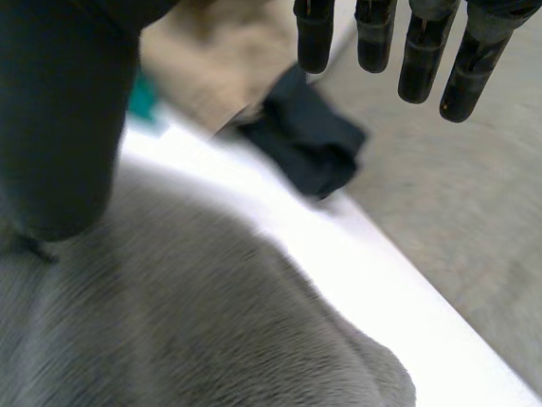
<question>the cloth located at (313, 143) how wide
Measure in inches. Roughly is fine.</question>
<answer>7 in</answer>
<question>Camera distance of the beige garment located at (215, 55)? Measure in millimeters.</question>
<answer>576 mm</answer>
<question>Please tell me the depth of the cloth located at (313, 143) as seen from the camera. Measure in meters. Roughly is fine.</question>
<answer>0.56 m</answer>
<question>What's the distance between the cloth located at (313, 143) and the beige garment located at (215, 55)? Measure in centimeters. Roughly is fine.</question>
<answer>21 cm</answer>
